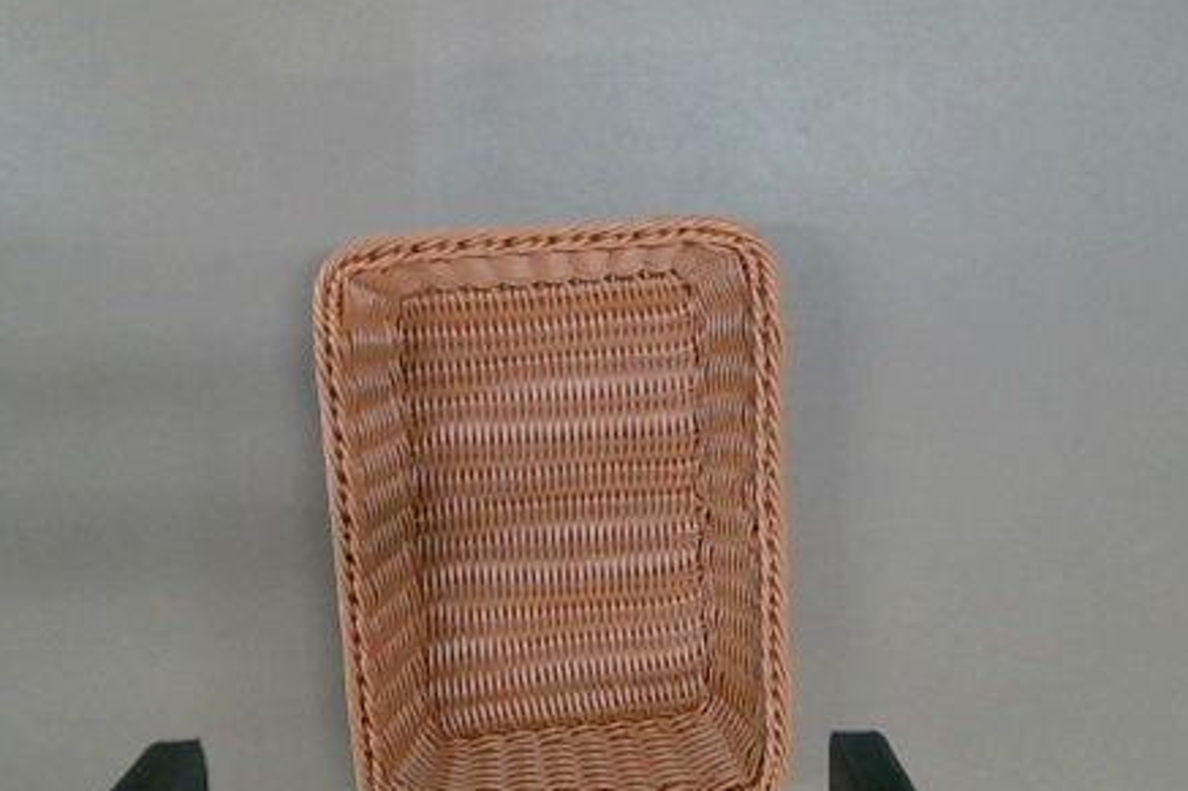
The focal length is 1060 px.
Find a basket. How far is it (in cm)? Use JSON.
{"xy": [550, 406], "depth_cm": 61.8}
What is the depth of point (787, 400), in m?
0.626
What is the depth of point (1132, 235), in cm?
61.7
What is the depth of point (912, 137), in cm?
60.5
